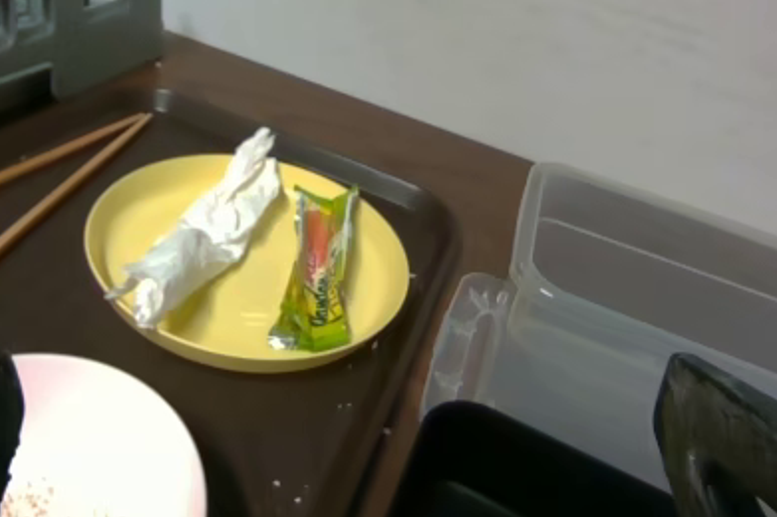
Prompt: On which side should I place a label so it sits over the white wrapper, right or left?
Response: left

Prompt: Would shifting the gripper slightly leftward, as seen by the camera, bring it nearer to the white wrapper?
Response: yes

